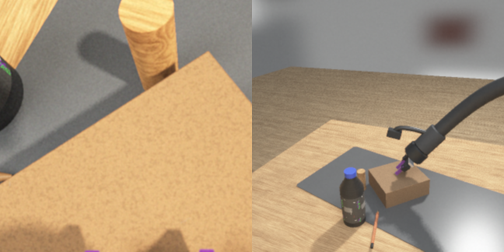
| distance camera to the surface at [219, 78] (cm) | 13.3 |
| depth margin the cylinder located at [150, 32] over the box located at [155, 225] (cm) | 2.1 |
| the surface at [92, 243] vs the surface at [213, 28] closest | surface at [92, 243] |
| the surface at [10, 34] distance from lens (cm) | 24.8 |
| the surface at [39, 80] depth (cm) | 22.3 |
